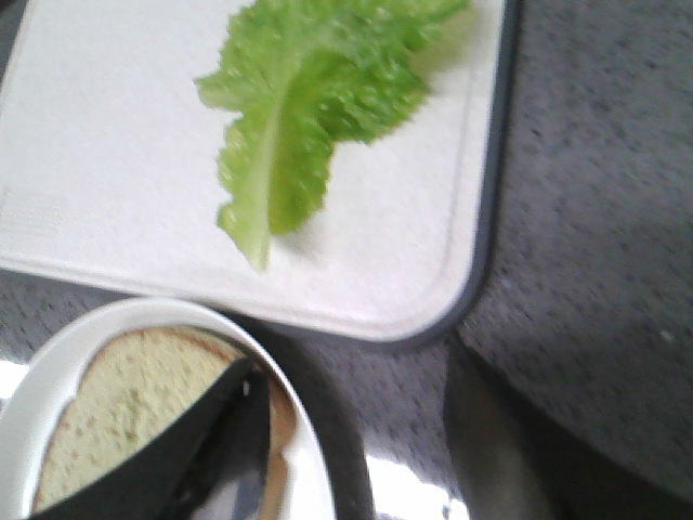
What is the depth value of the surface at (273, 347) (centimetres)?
23.6 cm

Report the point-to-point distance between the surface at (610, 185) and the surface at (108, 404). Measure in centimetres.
22.2 cm

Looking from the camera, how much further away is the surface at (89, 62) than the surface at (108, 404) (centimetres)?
9.0 cm

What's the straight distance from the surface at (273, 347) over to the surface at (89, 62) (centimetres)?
21.1 cm

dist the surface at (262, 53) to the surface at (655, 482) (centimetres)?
23.7 cm

